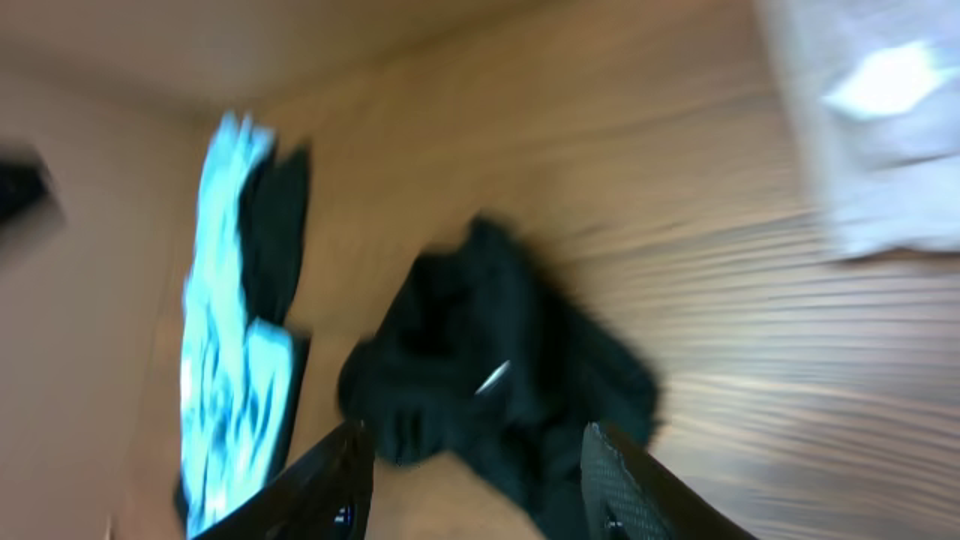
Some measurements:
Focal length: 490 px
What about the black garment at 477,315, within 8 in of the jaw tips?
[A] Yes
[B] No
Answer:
[B] No
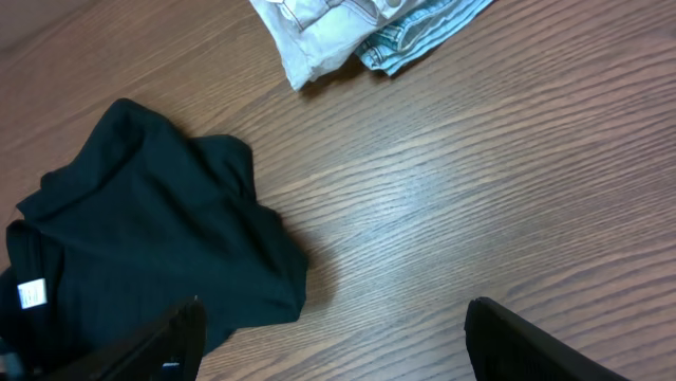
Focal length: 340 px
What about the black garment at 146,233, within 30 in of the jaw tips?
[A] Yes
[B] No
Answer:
[A] Yes
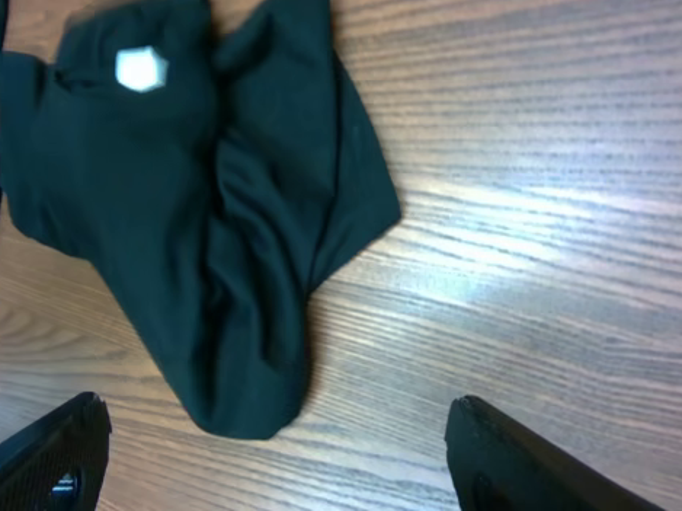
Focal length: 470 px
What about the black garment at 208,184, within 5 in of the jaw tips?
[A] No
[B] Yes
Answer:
[A] No
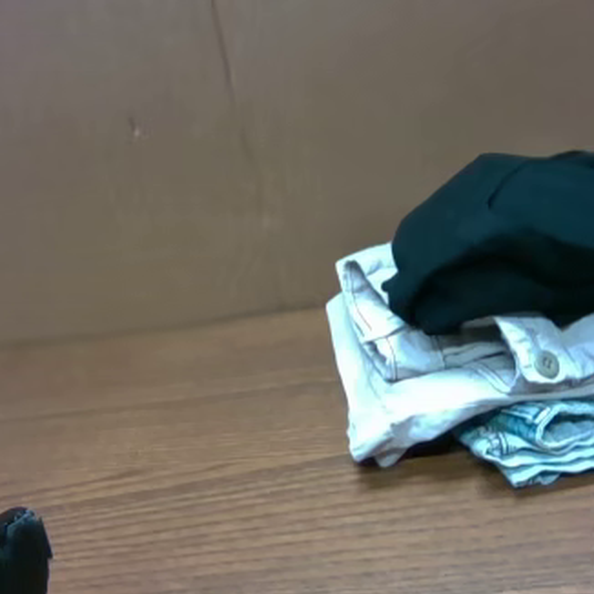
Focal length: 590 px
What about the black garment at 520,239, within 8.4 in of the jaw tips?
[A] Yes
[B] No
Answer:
[B] No
